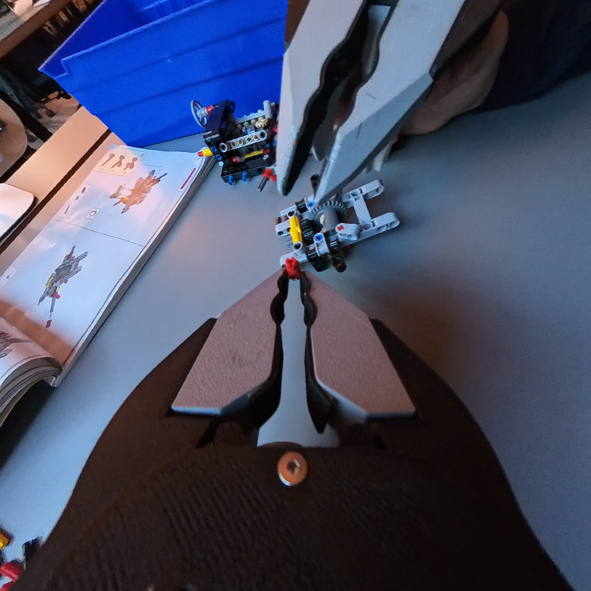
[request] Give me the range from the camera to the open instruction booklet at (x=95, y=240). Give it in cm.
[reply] 27.1 cm
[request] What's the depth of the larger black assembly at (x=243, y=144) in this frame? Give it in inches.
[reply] 9.1 in
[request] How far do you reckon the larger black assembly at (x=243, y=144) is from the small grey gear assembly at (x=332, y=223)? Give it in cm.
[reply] 13.3 cm
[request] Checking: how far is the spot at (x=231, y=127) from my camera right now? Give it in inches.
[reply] 9.7 in
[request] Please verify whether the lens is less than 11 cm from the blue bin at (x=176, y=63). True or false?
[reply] false
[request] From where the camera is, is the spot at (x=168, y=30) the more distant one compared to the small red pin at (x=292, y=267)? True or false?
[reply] true
